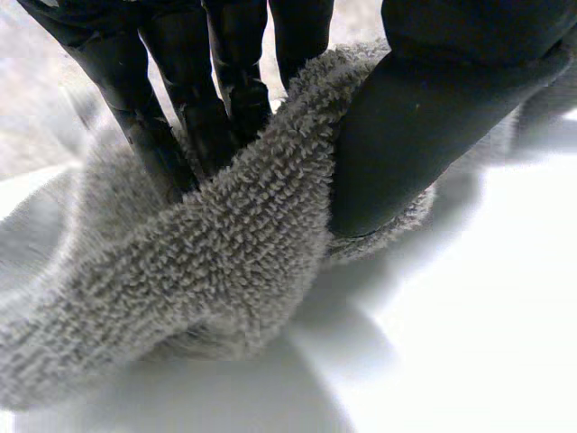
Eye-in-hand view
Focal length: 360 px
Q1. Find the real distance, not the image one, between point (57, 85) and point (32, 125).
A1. 78 mm

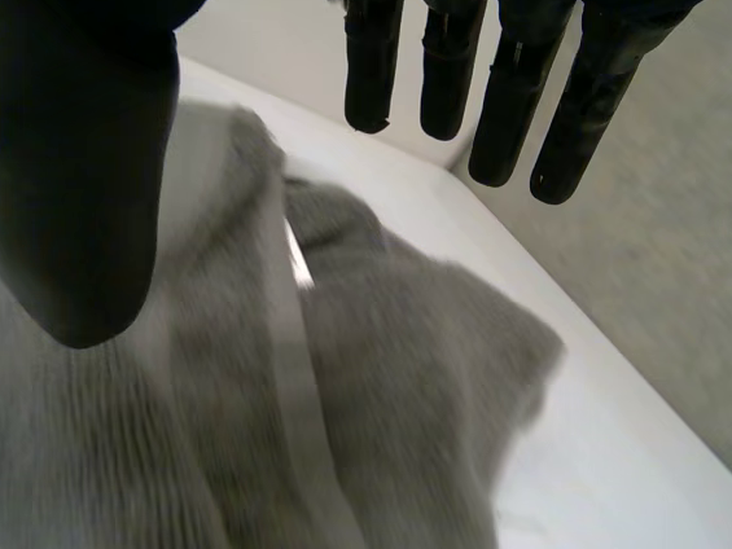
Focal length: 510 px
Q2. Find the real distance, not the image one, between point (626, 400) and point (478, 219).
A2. 334 mm

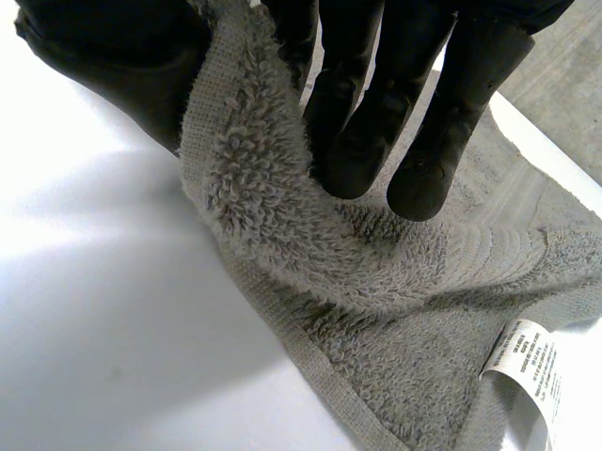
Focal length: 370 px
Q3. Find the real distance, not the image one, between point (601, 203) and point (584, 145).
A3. 104 mm

